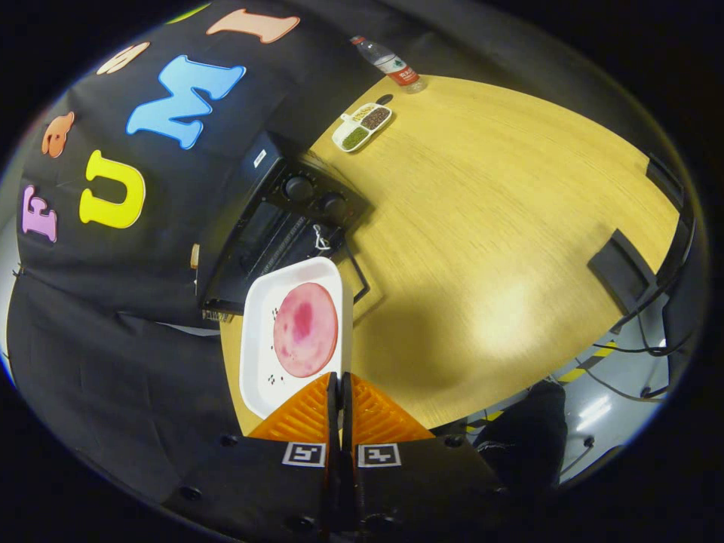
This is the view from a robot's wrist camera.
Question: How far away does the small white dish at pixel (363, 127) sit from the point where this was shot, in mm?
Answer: 475

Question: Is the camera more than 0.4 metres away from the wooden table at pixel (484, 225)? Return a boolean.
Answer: False

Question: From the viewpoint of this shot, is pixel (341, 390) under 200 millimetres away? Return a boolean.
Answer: True

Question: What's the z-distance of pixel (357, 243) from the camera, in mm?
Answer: 428

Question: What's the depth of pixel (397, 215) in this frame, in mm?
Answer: 384

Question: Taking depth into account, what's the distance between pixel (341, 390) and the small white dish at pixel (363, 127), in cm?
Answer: 59

